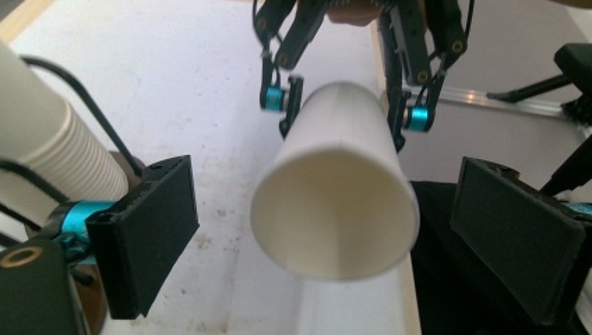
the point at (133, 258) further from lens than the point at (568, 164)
no
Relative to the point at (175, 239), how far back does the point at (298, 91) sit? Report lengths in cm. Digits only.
9.2
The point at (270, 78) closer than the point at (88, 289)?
yes
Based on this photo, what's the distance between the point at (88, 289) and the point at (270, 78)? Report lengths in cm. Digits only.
21.3
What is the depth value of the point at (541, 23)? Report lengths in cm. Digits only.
164.2
